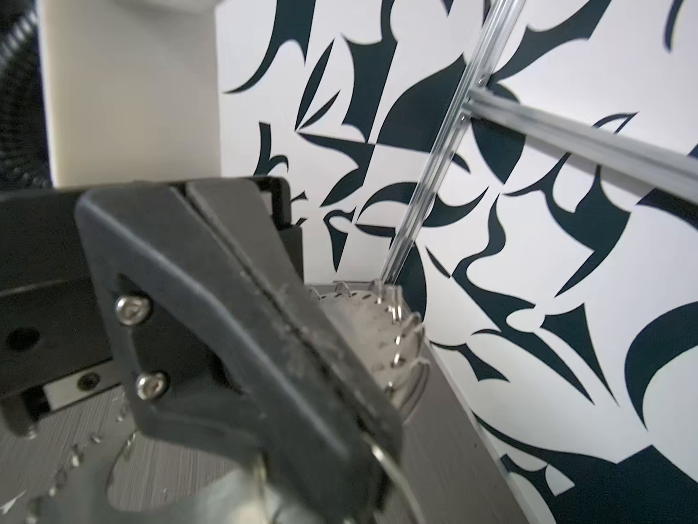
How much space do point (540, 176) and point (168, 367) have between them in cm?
53.7

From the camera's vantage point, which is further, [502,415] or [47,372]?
[502,415]

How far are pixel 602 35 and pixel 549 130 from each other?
4.39 inches

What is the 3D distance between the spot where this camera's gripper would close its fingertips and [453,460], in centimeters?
45.4

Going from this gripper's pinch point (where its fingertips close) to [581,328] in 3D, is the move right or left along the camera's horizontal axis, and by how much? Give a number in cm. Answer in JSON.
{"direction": "right", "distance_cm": 31.4}

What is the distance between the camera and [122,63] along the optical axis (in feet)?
0.232

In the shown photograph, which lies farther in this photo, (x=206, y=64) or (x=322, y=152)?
(x=322, y=152)

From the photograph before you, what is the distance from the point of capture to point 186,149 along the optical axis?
93 millimetres

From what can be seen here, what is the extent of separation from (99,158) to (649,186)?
497 millimetres

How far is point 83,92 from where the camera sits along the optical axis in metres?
0.068

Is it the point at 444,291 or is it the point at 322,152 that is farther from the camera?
the point at 444,291

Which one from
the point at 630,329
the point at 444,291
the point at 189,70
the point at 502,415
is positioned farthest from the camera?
the point at 444,291

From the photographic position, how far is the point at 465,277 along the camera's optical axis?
23.31 inches

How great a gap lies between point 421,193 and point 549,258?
29.7 centimetres

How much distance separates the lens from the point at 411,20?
19.28 inches

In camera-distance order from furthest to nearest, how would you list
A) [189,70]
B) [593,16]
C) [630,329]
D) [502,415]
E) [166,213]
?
[502,415]
[593,16]
[630,329]
[189,70]
[166,213]

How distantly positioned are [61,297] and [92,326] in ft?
0.038

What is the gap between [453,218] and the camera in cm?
62.4

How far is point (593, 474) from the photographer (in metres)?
0.395

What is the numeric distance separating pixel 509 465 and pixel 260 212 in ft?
1.927

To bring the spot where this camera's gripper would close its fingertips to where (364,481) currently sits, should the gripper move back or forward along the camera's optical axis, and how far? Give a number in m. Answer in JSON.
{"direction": "back", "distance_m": 0.054}

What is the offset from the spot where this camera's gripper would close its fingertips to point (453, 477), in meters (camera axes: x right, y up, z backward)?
(0.158, -0.237, -0.340)

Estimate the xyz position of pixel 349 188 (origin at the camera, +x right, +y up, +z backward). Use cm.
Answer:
(-0.3, 14.8, -63.7)

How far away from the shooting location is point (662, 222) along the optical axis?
0.355 metres

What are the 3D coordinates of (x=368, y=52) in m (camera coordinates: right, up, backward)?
(0.029, 0.326, -0.495)

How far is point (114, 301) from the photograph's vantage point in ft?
0.207

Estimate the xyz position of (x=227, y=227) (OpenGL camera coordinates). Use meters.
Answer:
(-0.028, 0.007, -0.065)
